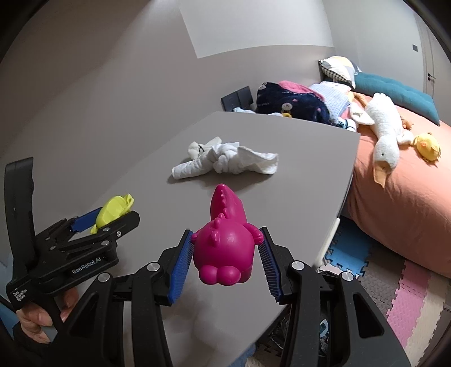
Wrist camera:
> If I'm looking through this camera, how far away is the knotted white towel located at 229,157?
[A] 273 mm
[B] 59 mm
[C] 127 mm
A
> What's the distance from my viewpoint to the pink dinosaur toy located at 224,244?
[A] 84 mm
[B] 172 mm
A
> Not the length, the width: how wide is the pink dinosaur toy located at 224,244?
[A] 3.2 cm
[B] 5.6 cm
A
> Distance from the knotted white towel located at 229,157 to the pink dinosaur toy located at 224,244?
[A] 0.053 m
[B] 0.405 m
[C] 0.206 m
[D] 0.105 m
C
